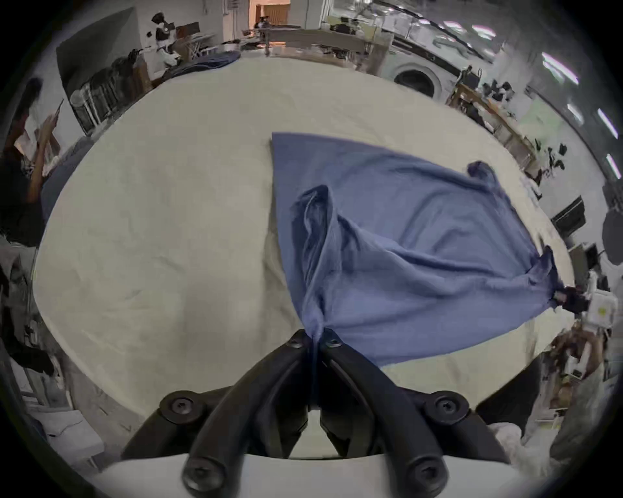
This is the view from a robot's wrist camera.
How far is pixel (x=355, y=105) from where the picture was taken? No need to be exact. Approx. 0.35 metres
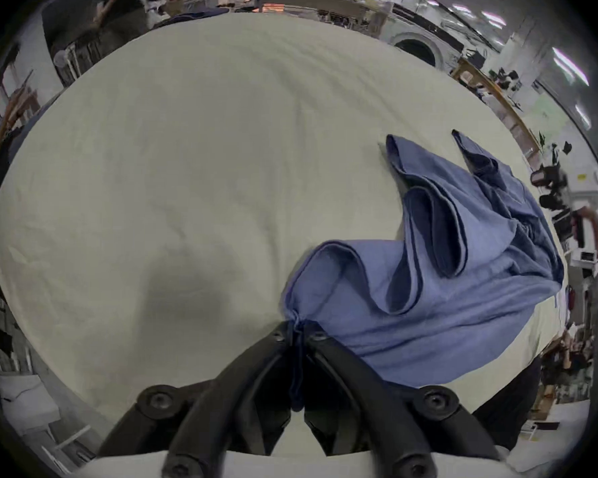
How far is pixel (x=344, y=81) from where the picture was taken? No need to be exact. Approx. 0.19 metres
